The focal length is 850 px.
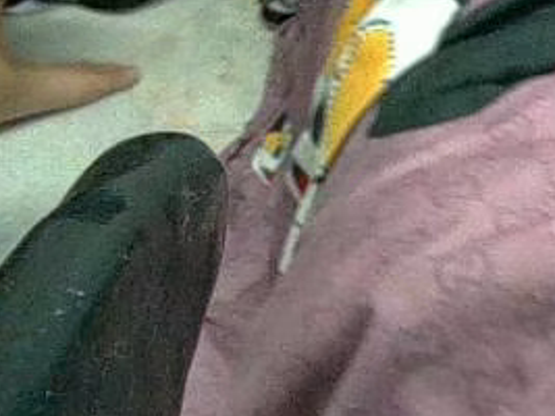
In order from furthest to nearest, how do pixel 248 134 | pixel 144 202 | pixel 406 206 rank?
1. pixel 248 134
2. pixel 406 206
3. pixel 144 202

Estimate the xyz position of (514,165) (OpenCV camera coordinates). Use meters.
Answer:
(0.076, -0.013, 0.263)

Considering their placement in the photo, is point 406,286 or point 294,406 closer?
point 406,286

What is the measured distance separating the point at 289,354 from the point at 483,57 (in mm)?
147

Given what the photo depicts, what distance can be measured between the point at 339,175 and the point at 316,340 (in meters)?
0.107

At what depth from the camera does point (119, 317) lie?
0.074 metres

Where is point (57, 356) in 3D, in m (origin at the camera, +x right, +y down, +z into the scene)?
(-0.015, 0.010, 0.066)

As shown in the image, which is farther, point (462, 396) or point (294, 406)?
point (294, 406)

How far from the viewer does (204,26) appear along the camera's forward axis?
1195 millimetres

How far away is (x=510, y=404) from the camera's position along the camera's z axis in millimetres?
216

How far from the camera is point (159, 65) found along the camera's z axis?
44.24 inches

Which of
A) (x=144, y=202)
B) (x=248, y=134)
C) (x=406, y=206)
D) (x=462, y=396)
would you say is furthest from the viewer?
(x=248, y=134)

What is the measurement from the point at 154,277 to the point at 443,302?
0.161 meters

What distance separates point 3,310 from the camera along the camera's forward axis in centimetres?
6.9

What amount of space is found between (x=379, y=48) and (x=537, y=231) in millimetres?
194

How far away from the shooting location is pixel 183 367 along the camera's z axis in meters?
0.097

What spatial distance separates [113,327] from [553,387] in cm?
16.6

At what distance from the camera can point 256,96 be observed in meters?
1.059

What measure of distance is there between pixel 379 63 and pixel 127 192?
326 millimetres

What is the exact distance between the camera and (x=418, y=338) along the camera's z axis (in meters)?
0.233

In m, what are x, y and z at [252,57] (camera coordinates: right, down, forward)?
(-0.031, -0.198, 1.127)

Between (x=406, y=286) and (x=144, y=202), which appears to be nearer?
(x=144, y=202)

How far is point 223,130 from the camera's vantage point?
3.316 feet
